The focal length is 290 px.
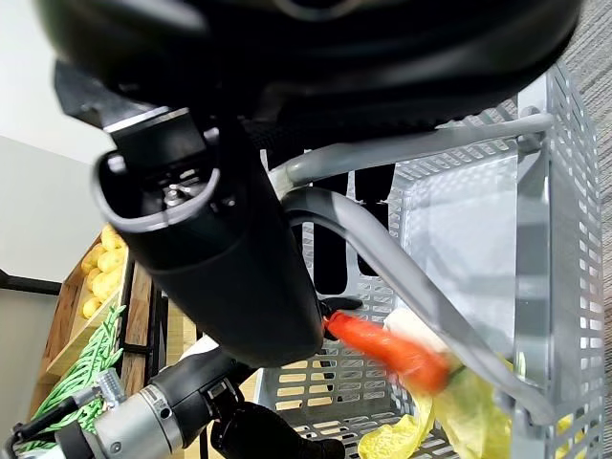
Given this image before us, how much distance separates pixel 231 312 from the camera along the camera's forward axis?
66mm

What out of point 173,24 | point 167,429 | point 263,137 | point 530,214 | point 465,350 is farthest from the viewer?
point 167,429

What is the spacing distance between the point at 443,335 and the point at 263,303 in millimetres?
58

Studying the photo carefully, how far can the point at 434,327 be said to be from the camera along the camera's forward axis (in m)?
0.087

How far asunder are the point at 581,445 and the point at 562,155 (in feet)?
0.527

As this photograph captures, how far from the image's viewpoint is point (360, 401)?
0.332 metres

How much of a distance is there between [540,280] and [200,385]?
205 mm

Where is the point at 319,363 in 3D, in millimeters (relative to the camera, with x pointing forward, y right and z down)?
(311, 16, 136)

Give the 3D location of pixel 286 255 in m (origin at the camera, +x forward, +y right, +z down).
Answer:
(0.065, -0.004, 0.004)

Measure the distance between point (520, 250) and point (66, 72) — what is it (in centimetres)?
17.7

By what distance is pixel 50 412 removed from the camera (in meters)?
0.179

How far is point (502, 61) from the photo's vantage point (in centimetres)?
4.8

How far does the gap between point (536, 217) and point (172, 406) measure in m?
0.237

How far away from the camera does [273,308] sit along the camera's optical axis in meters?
0.069

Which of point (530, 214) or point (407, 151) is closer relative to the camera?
point (407, 151)

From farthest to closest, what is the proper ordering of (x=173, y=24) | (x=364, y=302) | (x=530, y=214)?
(x=364, y=302) > (x=530, y=214) > (x=173, y=24)

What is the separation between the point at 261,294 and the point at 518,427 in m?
0.151

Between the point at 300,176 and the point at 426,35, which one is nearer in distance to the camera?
the point at 426,35

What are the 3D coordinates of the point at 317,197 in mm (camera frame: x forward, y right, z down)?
(85, 4, -12)

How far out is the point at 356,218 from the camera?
0.077 m

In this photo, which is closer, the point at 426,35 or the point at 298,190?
the point at 426,35

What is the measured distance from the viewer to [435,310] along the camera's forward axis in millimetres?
83

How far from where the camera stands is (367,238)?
74 mm
